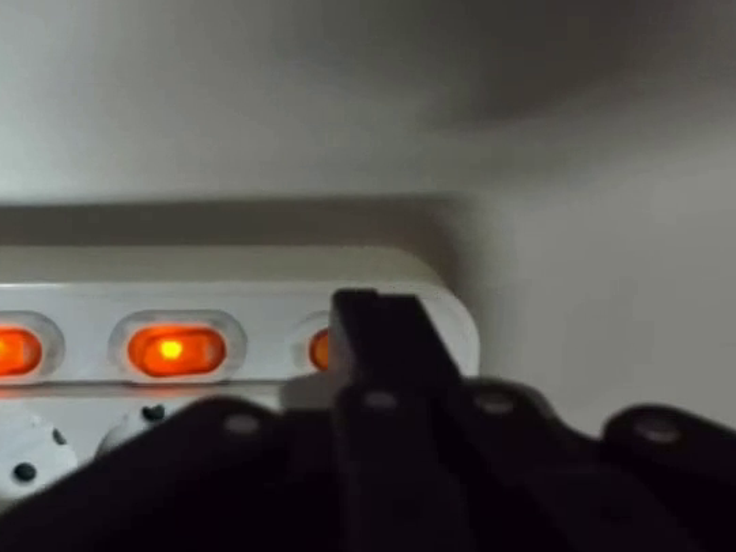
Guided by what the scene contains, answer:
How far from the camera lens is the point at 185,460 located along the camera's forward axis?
11.1 centimetres

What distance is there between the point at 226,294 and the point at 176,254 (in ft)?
0.081

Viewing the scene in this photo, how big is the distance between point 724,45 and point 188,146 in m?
0.137

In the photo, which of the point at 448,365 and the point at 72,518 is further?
the point at 448,365

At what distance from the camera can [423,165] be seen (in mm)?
260

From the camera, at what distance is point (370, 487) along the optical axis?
0.340 ft

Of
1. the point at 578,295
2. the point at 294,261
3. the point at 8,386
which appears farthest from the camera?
the point at 578,295

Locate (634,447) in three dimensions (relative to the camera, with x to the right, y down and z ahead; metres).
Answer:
(0.031, 0.020, 0.125)

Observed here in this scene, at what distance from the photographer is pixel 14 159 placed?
0.773ft

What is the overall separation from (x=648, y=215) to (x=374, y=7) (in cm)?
9.3

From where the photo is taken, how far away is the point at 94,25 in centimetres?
23.0

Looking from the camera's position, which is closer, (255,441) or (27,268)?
(255,441)

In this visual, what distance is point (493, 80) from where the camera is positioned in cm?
25.6

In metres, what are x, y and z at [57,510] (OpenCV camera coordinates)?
(-0.032, 0.024, 0.100)

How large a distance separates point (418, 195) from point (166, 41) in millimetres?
75

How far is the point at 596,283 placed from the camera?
0.926ft

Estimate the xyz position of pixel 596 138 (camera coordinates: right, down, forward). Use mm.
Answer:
(57, -36, 268)

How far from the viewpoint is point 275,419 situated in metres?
0.124

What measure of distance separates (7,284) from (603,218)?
15.5 centimetres

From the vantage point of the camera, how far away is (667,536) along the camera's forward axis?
0.332 ft

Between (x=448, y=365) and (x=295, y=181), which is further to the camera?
(x=295, y=181)

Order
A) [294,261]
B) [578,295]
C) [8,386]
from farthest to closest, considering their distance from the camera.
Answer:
[578,295] > [294,261] > [8,386]

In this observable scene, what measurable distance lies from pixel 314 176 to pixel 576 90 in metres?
0.069
